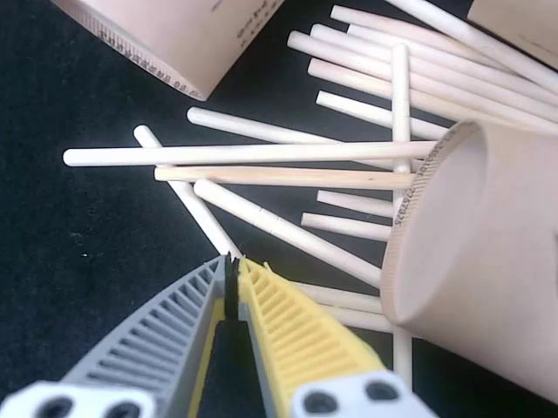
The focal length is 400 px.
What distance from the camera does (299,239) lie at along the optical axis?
13.2cm

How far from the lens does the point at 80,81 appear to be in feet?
0.468

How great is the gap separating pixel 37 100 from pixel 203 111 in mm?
60

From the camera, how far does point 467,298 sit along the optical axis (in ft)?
0.262

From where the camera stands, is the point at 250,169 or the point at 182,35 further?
the point at 250,169

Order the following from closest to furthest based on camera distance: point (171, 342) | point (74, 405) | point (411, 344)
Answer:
point (74, 405) < point (171, 342) < point (411, 344)

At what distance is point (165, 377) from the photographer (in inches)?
3.18

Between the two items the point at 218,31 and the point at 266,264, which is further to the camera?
the point at 266,264

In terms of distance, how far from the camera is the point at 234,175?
135 millimetres

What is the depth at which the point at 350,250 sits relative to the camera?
0.139 metres

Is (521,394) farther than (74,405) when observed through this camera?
Yes

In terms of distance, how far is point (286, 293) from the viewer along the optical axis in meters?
0.106

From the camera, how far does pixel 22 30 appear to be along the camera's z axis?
0.143 metres

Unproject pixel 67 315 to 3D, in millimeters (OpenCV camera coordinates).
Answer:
(-69, 38, 136)

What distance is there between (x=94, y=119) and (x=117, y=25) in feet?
0.190

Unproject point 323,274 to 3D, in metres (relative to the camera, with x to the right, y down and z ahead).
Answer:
(0.019, 0.025, 0.138)

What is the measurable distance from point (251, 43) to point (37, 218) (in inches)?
3.87

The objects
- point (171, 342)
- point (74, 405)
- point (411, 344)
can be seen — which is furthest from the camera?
point (411, 344)

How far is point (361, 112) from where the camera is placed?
0.141m

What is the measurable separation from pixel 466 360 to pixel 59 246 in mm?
145

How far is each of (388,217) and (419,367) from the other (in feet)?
0.169

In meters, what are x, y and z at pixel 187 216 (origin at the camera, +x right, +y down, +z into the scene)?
(-0.029, 0.004, 0.139)

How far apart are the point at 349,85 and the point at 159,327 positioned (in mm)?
103
